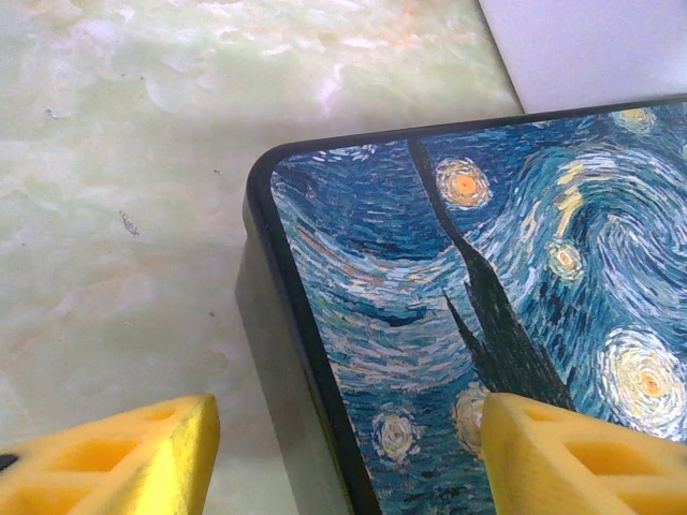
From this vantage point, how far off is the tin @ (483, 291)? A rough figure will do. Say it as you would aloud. Eleven centimetres.
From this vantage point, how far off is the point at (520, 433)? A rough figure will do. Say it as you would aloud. Seven centimetres.
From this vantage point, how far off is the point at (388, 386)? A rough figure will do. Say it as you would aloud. Nine centimetres.
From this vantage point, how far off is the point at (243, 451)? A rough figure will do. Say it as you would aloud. Fifteen centimetres.
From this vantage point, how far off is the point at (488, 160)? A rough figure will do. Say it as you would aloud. Thirteen centimetres.
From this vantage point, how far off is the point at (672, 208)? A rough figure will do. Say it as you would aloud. Fourteen centimetres.
